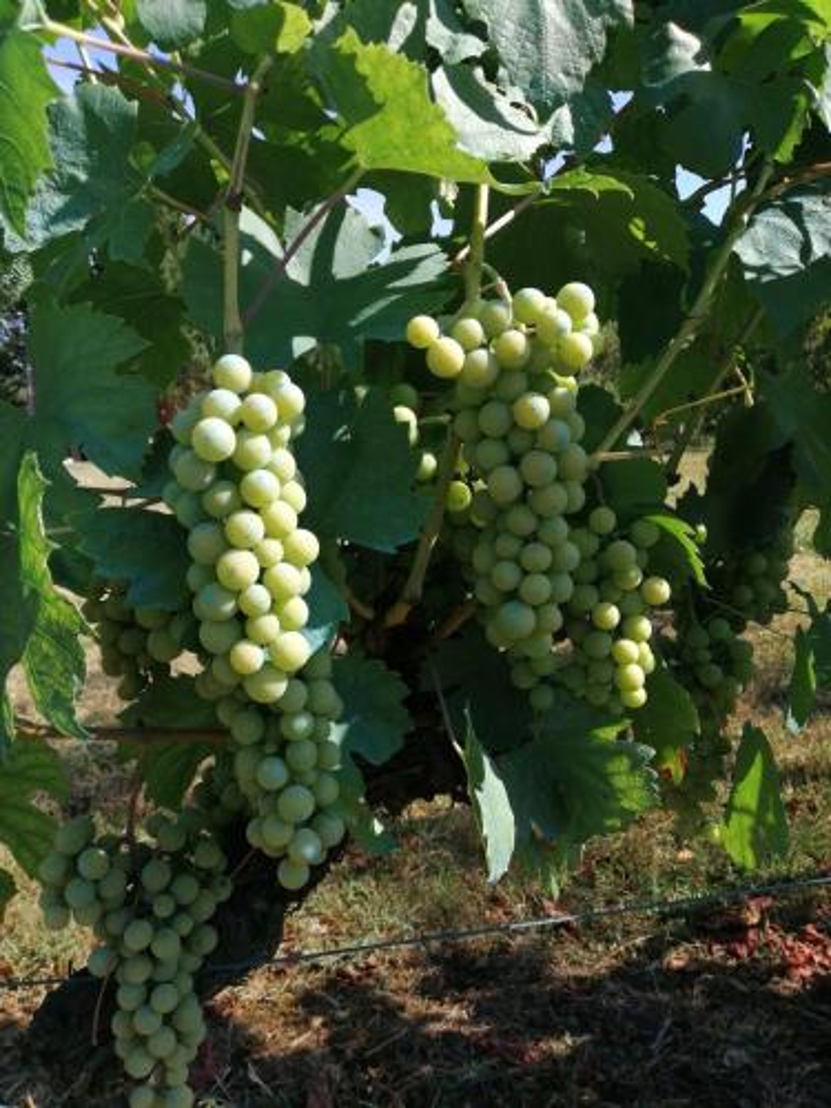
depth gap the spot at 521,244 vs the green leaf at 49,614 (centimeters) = 21
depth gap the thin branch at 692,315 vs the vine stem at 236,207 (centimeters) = 14
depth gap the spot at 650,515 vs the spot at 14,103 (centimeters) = 18
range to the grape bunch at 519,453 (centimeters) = 71
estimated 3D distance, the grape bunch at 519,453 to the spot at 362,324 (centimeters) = 8
